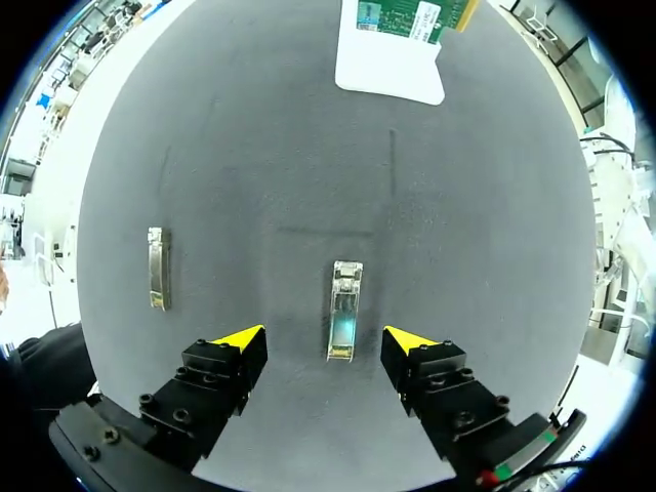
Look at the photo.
Q1. Depth of the spot at column 357, row 354 from the viewer?
A1. About 4.6 in.

Q2. Depth of the spot at column 236, row 315 from the viewer?
A2. About 4.7 in.

Q3. Depth of the spot at column 224, row 171 from the viewer?
A3. About 4.8 in.

Q4. Depth of the spot at column 197, row 289 from the viewer?
A4. About 4.7 in.

Q5. Depth of the spot at column 432, row 336 from the viewer?
A5. About 4.6 in.

Q6. Depth of the spot at column 350, row 72 from the viewer?
A6. About 4.5 in.

Q7. Checking: how far is the spot at column 384, row 97 from my camera right now?
A7. About 4.7 in.

Q8. Kindly provide the distance between the spot at column 432, row 336 and the spot at column 197, row 289.
A8. About 6.0 in.

